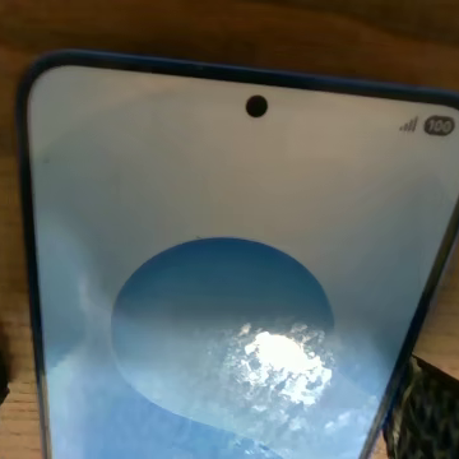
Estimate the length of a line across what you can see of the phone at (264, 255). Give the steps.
Actual span ≈ 8.1 cm
Opposite edges: (27, 255), (448, 255)
Apparent span = 448 − 27 = 421 px
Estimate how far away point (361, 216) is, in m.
0.075
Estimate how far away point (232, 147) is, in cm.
7.0
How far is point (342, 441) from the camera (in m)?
0.095
